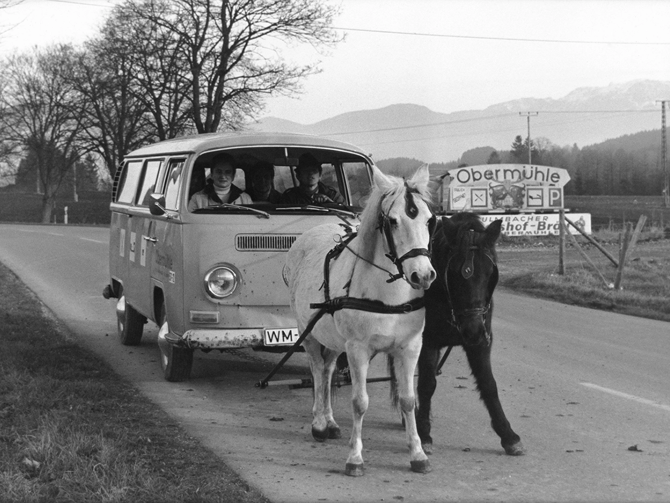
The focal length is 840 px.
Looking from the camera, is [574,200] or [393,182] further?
[574,200]

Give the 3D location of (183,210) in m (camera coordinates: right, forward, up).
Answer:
(-1.42, 7.88, 0.38)

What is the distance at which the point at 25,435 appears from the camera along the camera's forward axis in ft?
19.8

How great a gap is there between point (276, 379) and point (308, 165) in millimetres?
2204

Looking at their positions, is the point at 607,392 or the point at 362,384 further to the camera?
the point at 607,392

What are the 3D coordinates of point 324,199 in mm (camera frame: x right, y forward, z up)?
(-111, 8563, 531)

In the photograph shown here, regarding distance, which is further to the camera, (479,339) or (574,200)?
(574,200)

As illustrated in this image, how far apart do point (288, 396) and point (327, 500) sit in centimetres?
298

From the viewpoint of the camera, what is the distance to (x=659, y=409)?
7.07m

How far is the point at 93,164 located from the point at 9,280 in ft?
147

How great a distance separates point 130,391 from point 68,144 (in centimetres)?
5598

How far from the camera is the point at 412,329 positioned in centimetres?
551

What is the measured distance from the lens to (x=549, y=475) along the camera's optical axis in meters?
5.33

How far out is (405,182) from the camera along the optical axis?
5.27 meters

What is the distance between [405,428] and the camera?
657 cm

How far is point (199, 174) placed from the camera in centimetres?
830

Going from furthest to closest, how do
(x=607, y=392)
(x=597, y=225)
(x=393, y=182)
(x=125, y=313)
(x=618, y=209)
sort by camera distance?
(x=618, y=209), (x=597, y=225), (x=125, y=313), (x=607, y=392), (x=393, y=182)

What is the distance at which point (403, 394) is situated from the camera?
5514 mm

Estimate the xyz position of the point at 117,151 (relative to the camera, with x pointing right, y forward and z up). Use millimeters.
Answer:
(-14185, 54551, 6547)

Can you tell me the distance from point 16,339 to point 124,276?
4.97 ft

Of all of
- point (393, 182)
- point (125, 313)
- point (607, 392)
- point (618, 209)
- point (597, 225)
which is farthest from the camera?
point (618, 209)

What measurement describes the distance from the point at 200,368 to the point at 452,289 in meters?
4.47

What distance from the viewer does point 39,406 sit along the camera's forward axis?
276 inches
